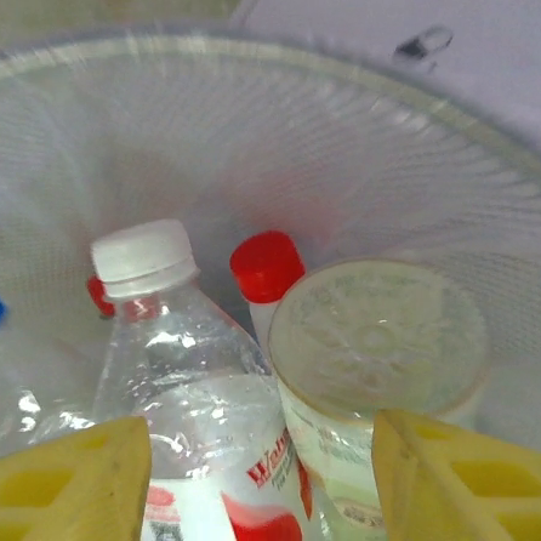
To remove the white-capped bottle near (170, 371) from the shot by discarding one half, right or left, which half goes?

left

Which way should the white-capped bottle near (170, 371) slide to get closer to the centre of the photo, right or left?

right

